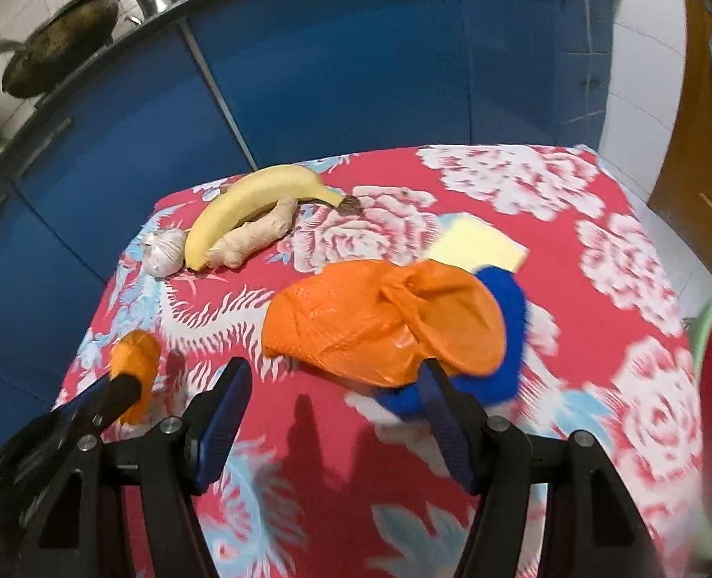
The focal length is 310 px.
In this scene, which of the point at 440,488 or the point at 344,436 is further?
the point at 344,436

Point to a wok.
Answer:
(65, 38)

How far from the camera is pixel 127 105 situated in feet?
1.00

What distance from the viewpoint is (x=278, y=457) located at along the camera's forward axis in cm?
15.5

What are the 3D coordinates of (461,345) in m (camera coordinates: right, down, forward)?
(0.043, 0.023, 0.120)

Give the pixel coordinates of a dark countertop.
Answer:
[120,45]

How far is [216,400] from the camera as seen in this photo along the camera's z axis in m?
0.08

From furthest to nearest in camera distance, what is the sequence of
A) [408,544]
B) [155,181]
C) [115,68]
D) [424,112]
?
[424,112], [155,181], [115,68], [408,544]

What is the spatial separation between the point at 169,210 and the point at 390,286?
0.35 metres

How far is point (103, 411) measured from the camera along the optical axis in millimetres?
111

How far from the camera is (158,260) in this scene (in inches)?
9.65

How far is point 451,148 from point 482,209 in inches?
3.72

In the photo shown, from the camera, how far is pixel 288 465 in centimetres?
15.1

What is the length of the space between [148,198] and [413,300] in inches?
19.59

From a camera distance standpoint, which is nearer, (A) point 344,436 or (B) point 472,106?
(A) point 344,436

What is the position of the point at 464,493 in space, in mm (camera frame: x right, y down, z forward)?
(56, 102, 125)

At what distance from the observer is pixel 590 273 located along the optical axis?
6.82 inches

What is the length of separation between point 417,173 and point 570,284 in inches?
6.47

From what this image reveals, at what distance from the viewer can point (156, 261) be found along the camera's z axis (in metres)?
0.24
